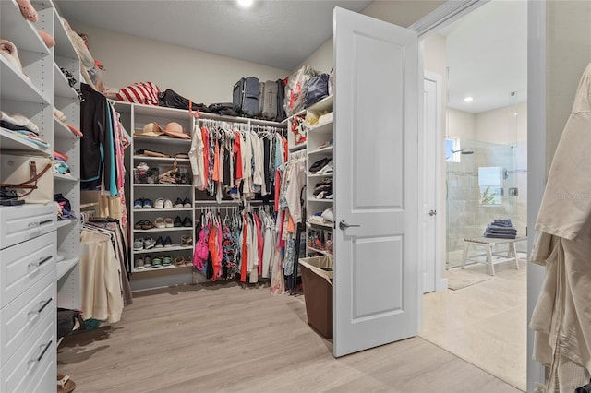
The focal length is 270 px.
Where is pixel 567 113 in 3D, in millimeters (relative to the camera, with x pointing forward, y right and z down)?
(1257, 1263, -388)

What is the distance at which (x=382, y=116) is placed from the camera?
1930mm

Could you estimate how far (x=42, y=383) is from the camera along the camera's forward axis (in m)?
1.17

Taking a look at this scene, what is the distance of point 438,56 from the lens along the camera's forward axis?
10.0 feet

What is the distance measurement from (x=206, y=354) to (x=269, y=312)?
75 cm

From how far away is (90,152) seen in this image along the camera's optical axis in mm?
1973

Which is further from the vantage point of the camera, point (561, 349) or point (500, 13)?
point (500, 13)

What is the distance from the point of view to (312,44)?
3.26 m

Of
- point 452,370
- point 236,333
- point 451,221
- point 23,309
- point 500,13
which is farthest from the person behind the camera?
point 451,221

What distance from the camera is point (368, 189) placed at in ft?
6.20

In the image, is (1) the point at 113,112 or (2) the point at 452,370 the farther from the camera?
(1) the point at 113,112

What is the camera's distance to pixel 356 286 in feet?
6.04

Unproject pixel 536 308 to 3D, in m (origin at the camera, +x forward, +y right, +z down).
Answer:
(1.13, 1.00, 0.47)

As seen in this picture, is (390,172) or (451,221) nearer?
(390,172)

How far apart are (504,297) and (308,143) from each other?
8.68 ft

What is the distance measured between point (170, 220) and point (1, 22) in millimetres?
2210

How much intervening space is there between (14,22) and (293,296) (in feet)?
9.19

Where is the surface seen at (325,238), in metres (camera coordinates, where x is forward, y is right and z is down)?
(2.59, 0.29, 0.40)

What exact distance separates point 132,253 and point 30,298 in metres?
1.88

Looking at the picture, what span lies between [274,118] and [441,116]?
197 cm

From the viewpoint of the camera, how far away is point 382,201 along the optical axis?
1940mm

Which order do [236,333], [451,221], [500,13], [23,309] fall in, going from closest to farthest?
[23,309]
[236,333]
[500,13]
[451,221]

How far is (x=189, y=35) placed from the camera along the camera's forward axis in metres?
3.08
